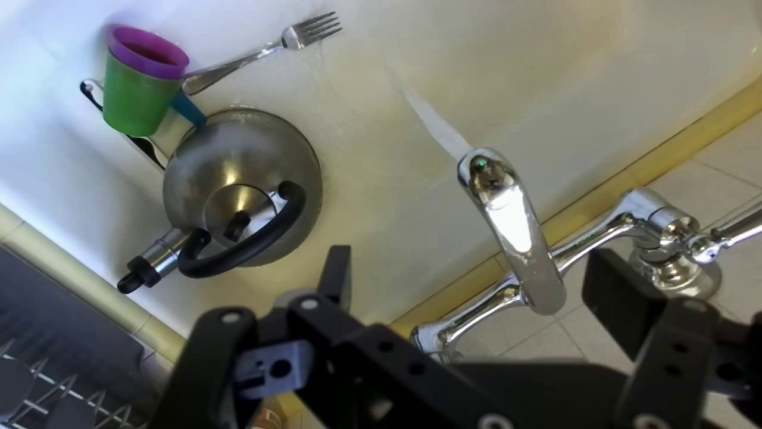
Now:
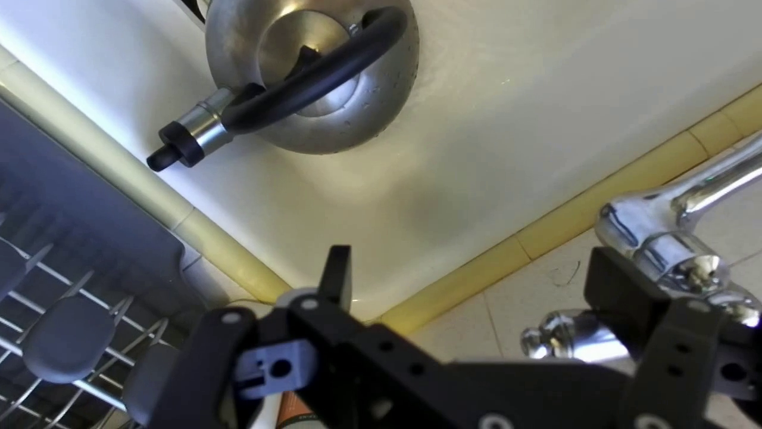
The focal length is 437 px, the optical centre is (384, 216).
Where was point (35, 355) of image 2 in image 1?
out of view
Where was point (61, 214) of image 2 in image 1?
[48, 330]
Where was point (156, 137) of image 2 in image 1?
[125, 268]
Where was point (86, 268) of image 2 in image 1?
[64, 369]
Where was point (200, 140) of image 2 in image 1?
[158, 269]
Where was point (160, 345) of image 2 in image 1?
[126, 426]
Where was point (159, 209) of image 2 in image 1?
[124, 319]
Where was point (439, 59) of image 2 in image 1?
[340, 190]
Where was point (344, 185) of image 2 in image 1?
[270, 279]
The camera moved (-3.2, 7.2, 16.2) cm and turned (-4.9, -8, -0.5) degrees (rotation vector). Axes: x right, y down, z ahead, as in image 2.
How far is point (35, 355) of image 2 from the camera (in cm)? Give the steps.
Same point in image 1: out of view, so can't triangulate
Estimated depth ≈ 23.6 cm
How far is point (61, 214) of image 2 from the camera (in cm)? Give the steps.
Same point in image 1: (48, 330)
Lens distortion: small
With the camera's turn undone = (48, 330) rotated by (4.9, 8, 0.5) degrees = (140, 280)
Shift in x = 140 - 61 = 79 px
Pixels from centre = 140 - 384 = -244 px
Depth = (focal length * move right - pixels from centre * move ahead) / shift = (437 * (-3.2) - (-244) * 16.2) / 79 = (-1398.4 - (-3952.8)) / 79 = 2554.4 / 79 = 32.3 cm
